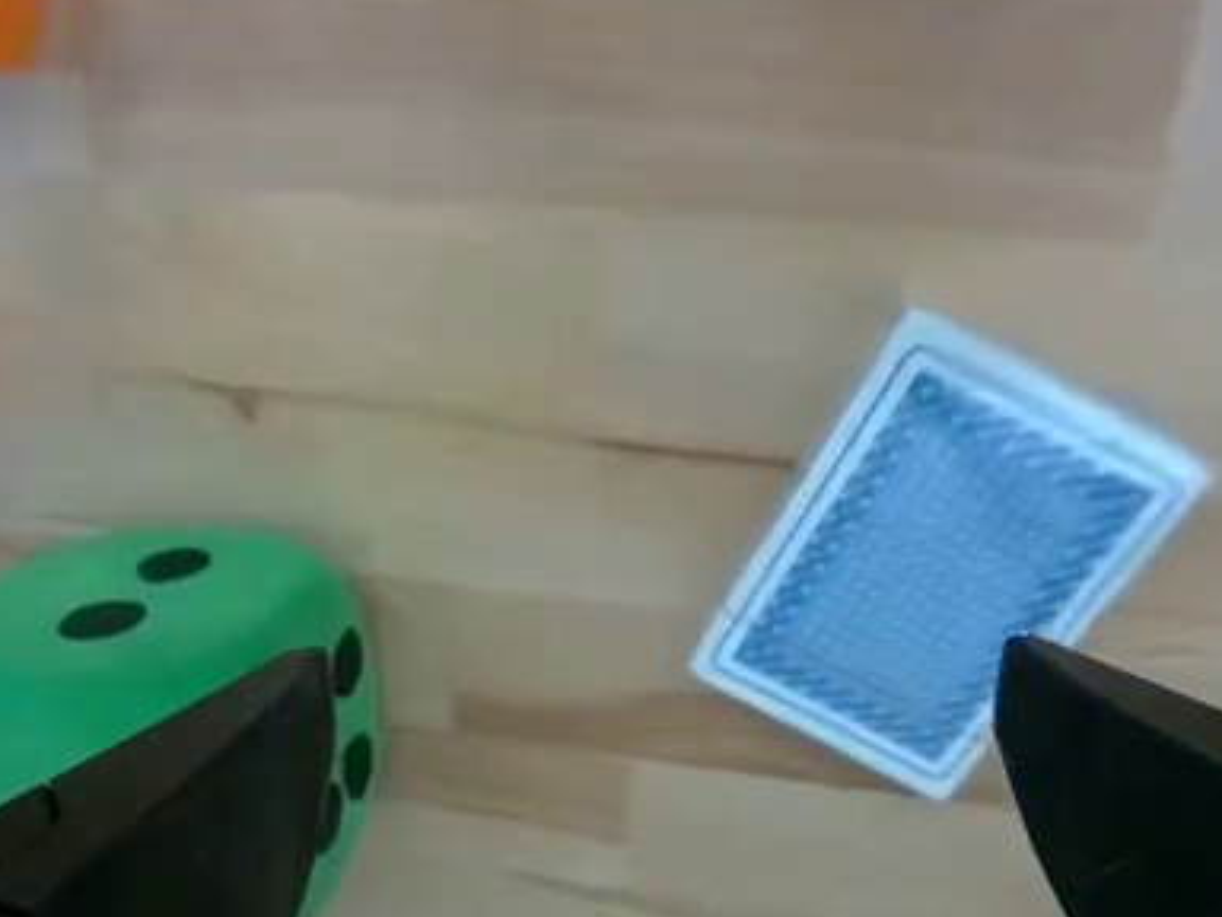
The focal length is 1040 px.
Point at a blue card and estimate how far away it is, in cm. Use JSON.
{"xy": [946, 549], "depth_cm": 21.1}
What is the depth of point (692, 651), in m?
0.252
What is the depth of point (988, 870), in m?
0.263
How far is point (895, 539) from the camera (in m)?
0.212
